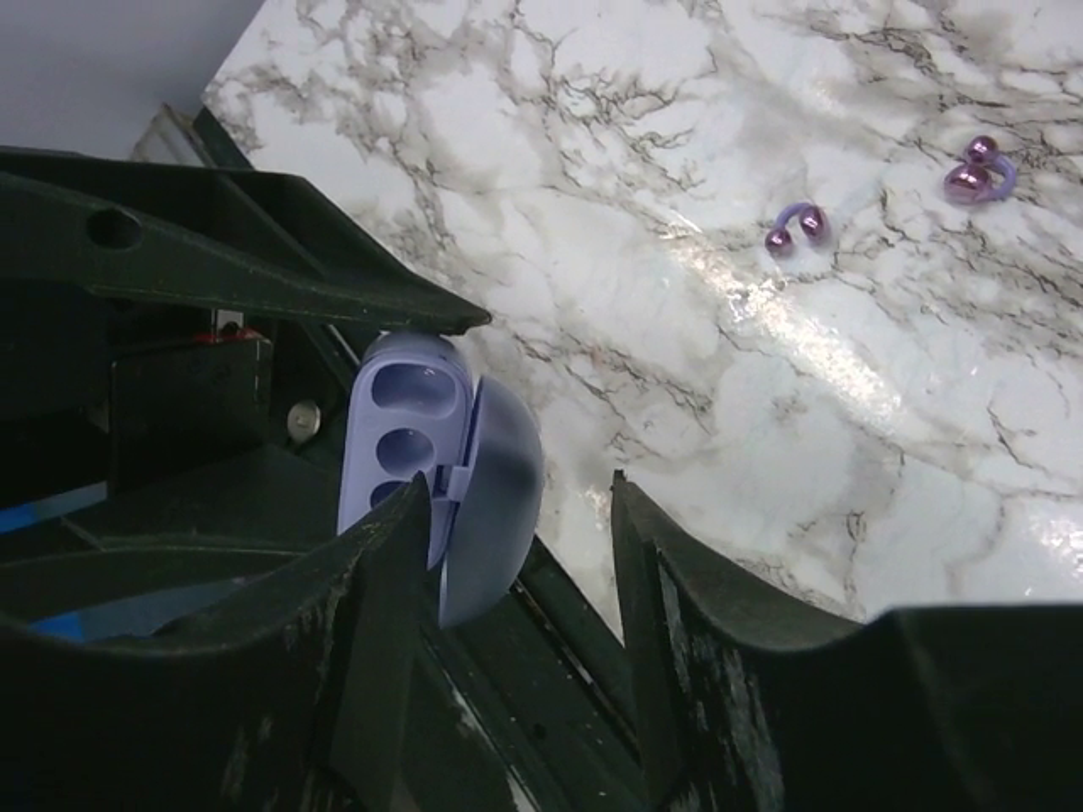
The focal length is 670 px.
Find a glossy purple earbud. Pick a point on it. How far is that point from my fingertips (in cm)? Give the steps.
Where the fingertips would meet: at (518, 497), depth ≈ 14.9 cm
Glossy purple earbud: at (968, 185), depth ≈ 28.7 cm
Ahead = object depth − fingertip depth = 28.7 − 14.9 = 13.8 cm
Right of the fingertips ≈ 19.1 cm
Down from the fingertips ≈ -11.8 cm
Distance = √(ahead² + right² + down²) = √(13.8² + 19.1² + (-11.8)²) = 26.4 cm
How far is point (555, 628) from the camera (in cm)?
35.7
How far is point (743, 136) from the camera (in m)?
0.350
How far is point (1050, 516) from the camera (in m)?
0.264
